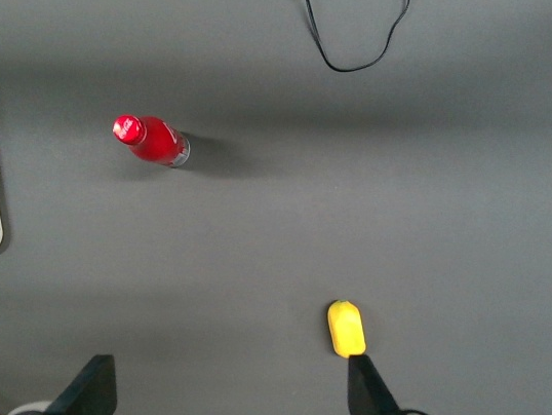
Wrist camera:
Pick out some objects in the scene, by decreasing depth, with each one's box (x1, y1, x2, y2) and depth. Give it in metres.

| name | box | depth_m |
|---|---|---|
| yellow plastic object | [327, 300, 366, 359] | 0.578 |
| red bottle | [113, 115, 190, 167] | 0.434 |

